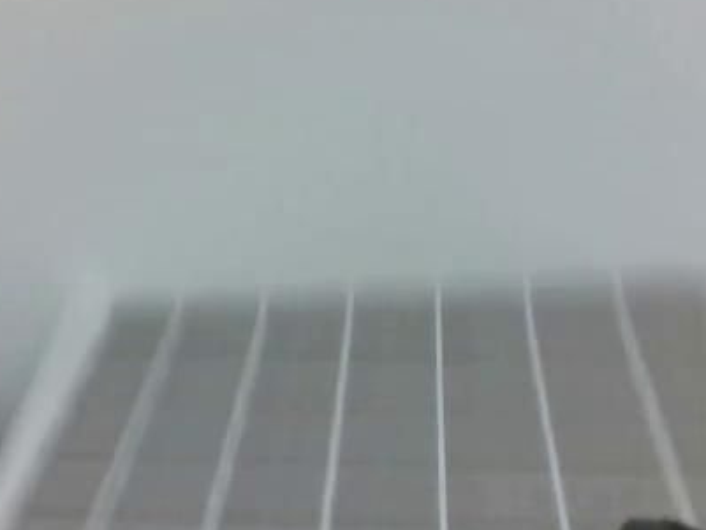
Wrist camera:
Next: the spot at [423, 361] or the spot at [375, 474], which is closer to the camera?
The spot at [375, 474].

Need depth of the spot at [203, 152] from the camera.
56.9cm.

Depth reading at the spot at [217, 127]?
56.2cm.

